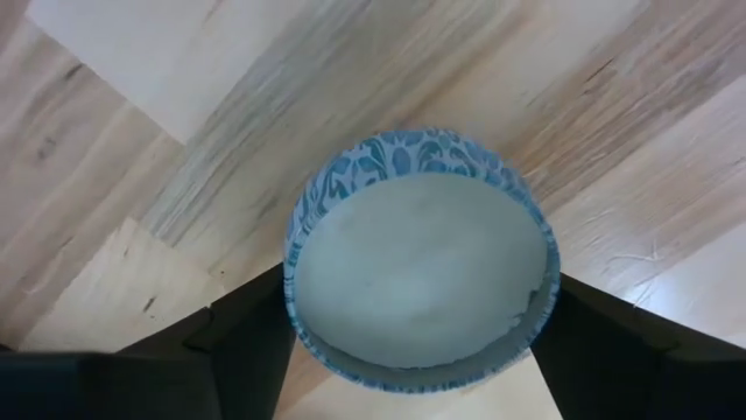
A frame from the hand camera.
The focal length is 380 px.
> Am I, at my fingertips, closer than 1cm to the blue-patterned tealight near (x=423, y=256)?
No
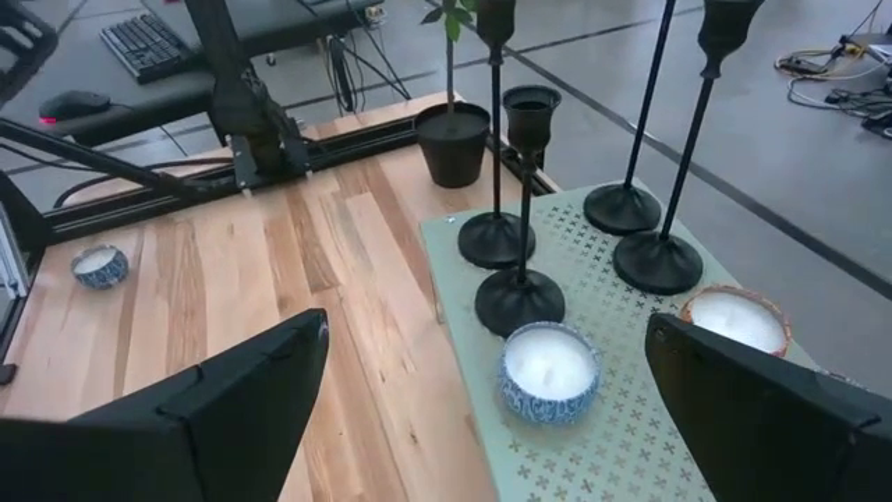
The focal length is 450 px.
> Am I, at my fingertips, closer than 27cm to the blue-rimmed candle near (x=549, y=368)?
Yes
